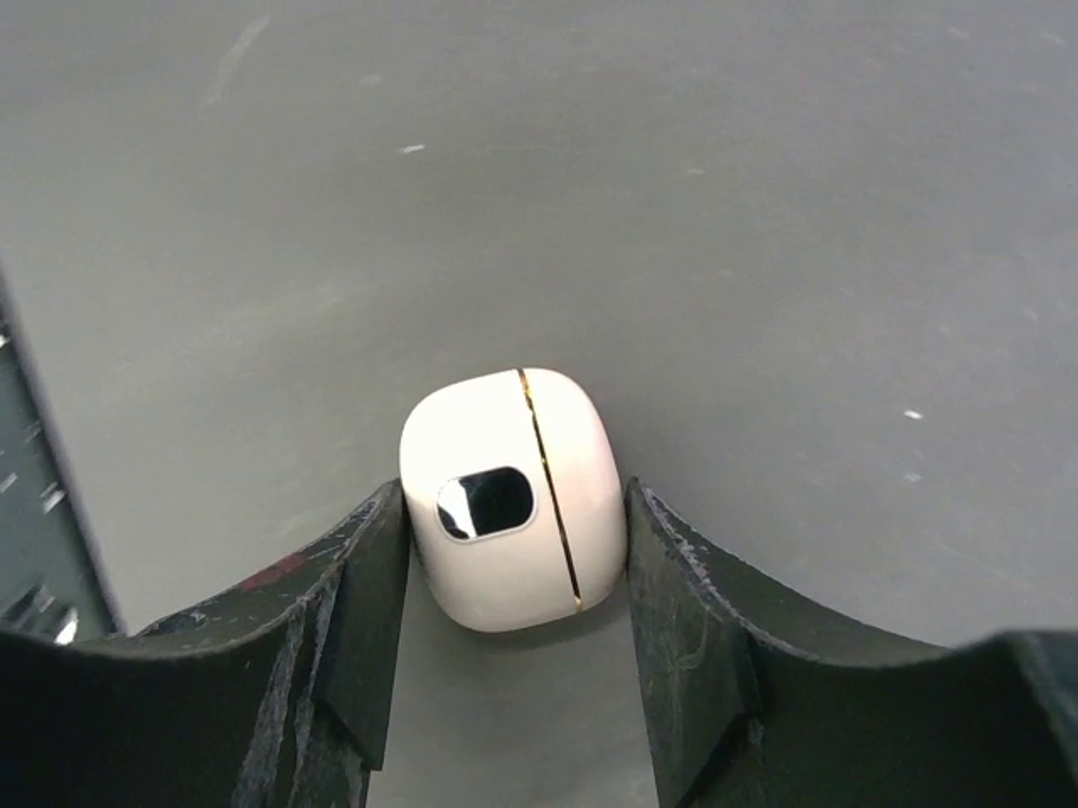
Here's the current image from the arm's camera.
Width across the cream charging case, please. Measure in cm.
4.3 cm
